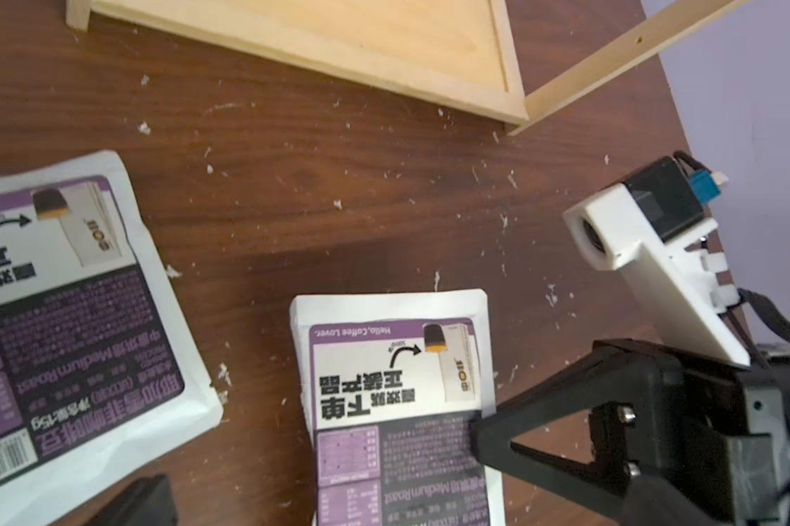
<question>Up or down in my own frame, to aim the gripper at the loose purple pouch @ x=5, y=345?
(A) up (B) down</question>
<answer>B</answer>
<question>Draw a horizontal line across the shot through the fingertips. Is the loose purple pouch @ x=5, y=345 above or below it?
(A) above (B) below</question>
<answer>A</answer>
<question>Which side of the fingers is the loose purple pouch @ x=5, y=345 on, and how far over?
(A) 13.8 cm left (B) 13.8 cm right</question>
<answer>A</answer>
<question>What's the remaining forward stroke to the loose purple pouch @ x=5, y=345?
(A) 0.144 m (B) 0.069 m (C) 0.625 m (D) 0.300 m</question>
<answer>B</answer>
